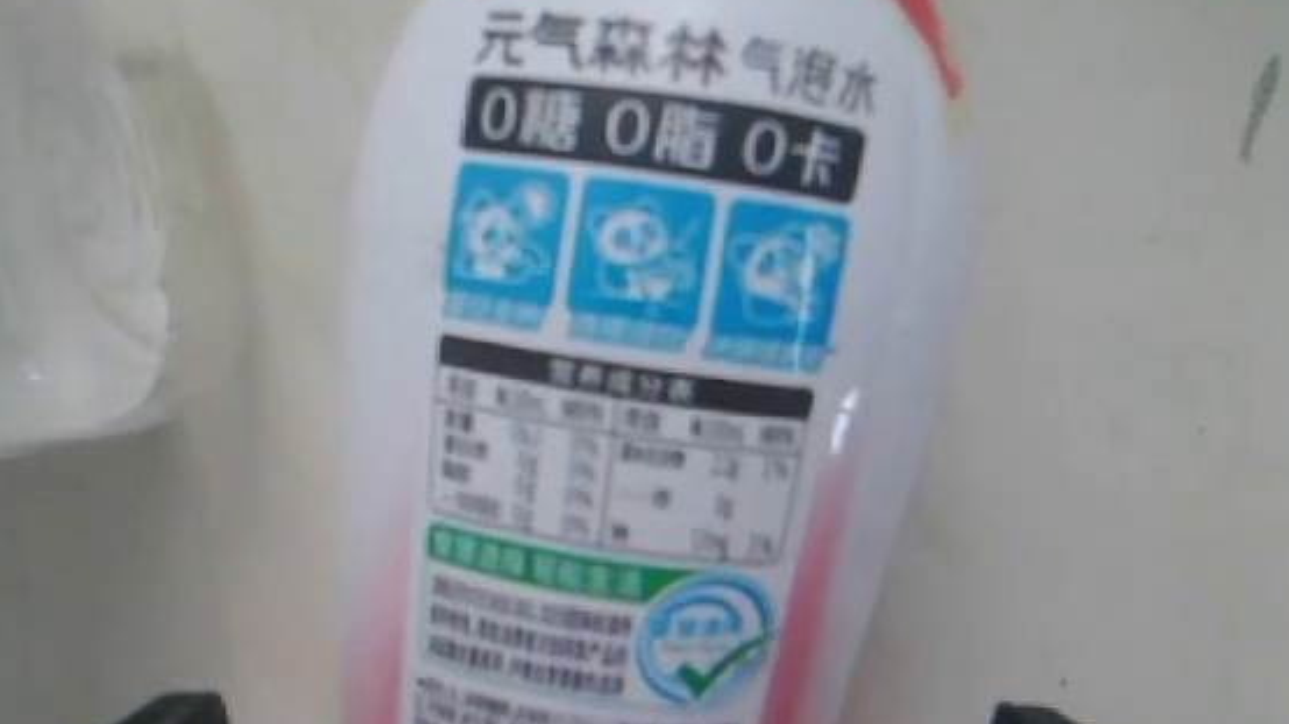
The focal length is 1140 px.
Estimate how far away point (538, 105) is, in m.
0.098
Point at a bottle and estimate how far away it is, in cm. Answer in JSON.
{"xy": [636, 552], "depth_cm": 10.4}
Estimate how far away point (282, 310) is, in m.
0.169
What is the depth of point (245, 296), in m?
0.169
